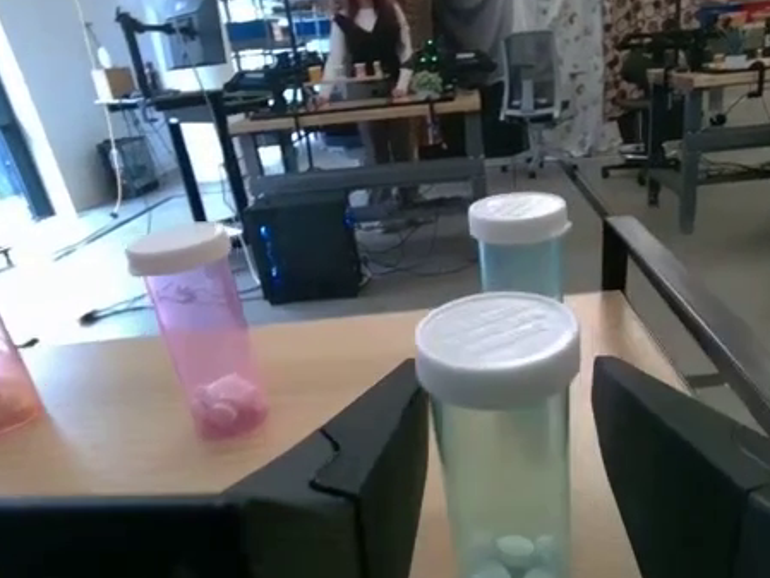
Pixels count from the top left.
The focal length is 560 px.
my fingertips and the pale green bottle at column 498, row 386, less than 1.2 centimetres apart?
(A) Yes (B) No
(B) No
